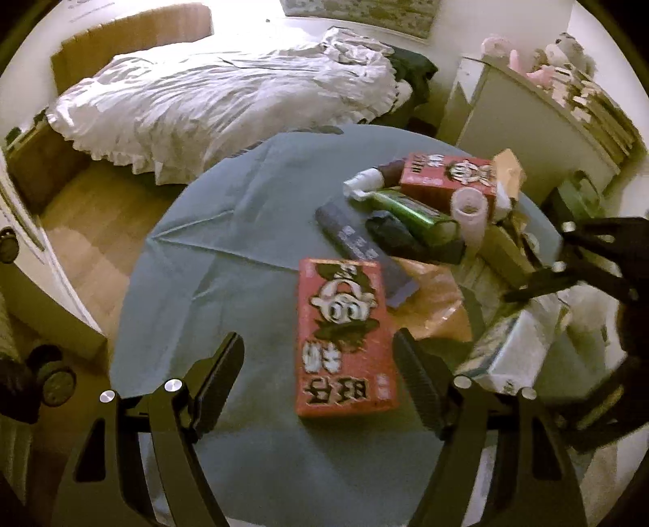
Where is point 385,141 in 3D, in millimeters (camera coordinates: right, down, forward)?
(88, -172, 293)

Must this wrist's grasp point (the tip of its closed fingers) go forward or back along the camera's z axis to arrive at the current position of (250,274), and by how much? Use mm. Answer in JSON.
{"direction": "forward", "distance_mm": 36}

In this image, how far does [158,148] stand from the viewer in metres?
0.567

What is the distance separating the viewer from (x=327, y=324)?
12.5 centimetres

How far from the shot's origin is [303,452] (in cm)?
11.4

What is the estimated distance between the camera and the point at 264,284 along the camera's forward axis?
0.540 ft

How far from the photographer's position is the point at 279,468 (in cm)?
10.6

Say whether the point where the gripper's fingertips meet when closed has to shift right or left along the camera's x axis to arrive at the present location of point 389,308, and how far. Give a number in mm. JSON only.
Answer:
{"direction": "right", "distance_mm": 47}

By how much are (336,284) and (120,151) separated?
102.6 centimetres

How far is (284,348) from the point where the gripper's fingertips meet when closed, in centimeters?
2.8

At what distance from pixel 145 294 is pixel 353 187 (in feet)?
0.625

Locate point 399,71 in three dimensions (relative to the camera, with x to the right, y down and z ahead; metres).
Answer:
(0.435, -1.091, 0.989)

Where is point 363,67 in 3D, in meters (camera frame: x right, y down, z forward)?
(0.203, -0.939, 0.856)

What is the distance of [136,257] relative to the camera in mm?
778

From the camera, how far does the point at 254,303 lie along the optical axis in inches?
6.16

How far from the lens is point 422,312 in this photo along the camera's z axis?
15.6 cm

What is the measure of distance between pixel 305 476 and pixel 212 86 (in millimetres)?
954

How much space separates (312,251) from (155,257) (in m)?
0.121

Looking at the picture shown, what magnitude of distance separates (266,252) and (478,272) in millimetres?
190

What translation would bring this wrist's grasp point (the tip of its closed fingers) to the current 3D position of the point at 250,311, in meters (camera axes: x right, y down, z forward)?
(-0.044, -0.009, 0.023)

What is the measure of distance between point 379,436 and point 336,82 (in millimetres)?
816

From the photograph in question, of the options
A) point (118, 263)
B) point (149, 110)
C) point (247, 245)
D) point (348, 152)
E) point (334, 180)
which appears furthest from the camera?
point (118, 263)

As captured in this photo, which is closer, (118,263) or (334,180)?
(334,180)

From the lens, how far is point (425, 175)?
0.647 ft

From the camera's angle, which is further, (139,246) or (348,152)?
(139,246)

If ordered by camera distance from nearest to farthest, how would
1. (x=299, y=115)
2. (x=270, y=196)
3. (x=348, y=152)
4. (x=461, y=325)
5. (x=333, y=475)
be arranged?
(x=333, y=475)
(x=461, y=325)
(x=270, y=196)
(x=348, y=152)
(x=299, y=115)

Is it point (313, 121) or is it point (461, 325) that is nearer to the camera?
point (461, 325)
